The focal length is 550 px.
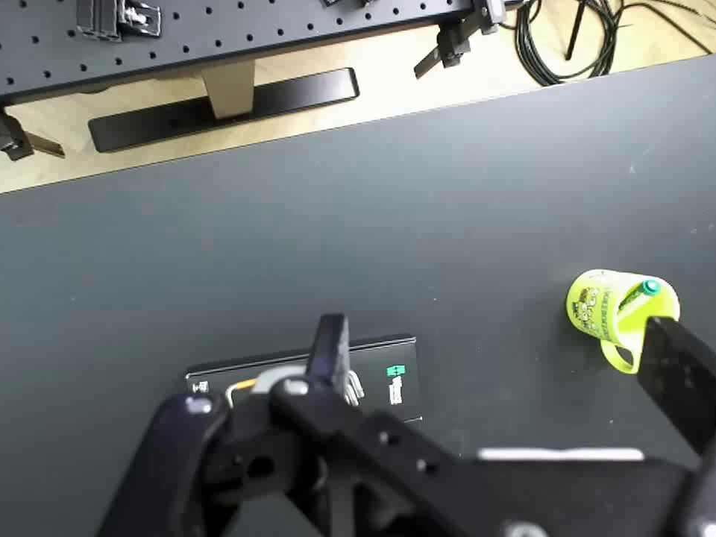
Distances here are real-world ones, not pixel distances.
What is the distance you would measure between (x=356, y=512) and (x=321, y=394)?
2.5 cm

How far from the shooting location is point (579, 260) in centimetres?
67.6

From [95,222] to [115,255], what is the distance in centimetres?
3.7

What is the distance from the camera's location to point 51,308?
1.857 feet

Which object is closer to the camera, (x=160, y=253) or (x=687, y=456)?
(x=160, y=253)

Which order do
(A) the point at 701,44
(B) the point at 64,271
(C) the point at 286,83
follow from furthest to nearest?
1. (A) the point at 701,44
2. (C) the point at 286,83
3. (B) the point at 64,271

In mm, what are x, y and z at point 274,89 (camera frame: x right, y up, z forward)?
(-196, 422, 1312)

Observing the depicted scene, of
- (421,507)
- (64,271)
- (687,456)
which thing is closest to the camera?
(421,507)

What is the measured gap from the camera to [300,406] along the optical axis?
11.1 cm

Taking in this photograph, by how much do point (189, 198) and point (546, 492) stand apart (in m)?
0.546

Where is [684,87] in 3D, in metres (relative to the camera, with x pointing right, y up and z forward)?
(0.422, 0.234, 0.682)

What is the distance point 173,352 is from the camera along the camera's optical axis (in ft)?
1.945

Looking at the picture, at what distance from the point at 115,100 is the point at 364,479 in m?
1.378

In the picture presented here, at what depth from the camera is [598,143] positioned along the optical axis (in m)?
0.665

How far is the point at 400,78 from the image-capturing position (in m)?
1.398

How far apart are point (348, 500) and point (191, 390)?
1.683 feet

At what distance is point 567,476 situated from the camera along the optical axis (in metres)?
0.090

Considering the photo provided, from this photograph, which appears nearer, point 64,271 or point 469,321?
point 64,271

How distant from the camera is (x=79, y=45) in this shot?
56.0 centimetres

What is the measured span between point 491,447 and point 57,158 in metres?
1.125

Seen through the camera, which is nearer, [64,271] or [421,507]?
[421,507]

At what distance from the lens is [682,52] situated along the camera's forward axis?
1520 mm

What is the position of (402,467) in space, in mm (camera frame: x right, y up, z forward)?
(7, -31, 85)
